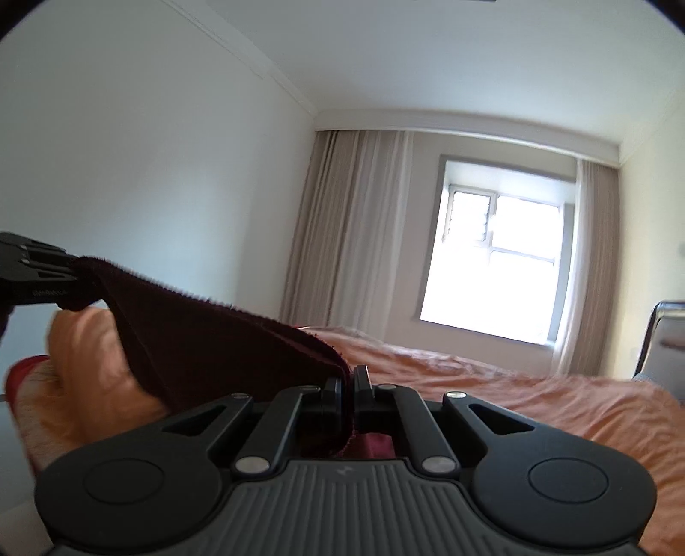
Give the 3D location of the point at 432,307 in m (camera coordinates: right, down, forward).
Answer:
(0.870, 0.096, 3.154)

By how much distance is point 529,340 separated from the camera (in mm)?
2678

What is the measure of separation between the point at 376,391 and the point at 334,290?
313.8 centimetres

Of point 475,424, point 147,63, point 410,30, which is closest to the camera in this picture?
point 475,424

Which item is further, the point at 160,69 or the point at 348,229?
the point at 348,229

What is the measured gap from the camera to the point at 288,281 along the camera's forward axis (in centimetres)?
337.8

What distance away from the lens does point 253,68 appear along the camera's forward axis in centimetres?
205.3

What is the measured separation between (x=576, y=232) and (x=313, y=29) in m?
2.83

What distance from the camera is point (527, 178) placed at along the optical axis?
2685mm

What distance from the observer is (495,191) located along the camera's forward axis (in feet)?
10.21

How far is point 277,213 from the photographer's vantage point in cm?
297.1

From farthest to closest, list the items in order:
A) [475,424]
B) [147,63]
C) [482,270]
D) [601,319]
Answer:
[482,270]
[601,319]
[147,63]
[475,424]

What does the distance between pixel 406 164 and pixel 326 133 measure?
3.331 feet

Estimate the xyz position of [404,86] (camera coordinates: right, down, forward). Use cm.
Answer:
(51.3, -189.5, 235.2)

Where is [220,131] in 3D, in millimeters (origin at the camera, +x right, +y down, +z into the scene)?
(-952, -1259, 2023)

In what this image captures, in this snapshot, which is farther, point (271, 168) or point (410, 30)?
point (271, 168)

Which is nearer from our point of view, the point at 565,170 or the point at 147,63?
the point at 147,63

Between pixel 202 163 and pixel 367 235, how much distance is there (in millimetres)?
1731

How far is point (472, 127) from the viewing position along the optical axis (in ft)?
8.35

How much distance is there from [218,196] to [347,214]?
139.9 centimetres

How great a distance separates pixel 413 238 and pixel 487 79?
1.69m

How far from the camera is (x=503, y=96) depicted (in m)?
2.05

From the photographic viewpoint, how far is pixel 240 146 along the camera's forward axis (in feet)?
7.45
